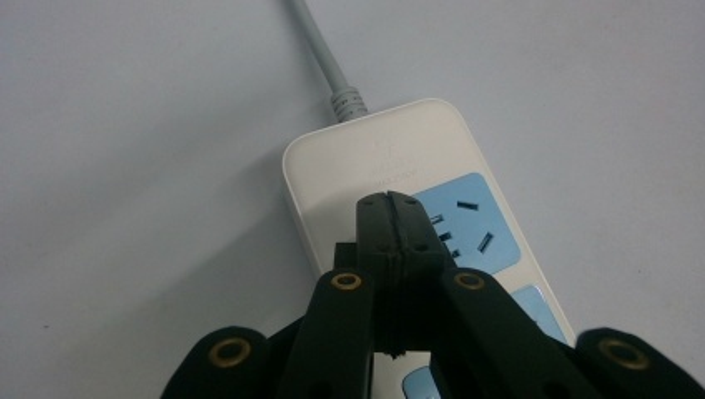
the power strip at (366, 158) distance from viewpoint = 0.125 metres
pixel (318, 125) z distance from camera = 0.156 metres
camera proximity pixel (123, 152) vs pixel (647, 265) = pixel (123, 152)
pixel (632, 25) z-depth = 0.205 metres
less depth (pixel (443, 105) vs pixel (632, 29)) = pixel (443, 105)
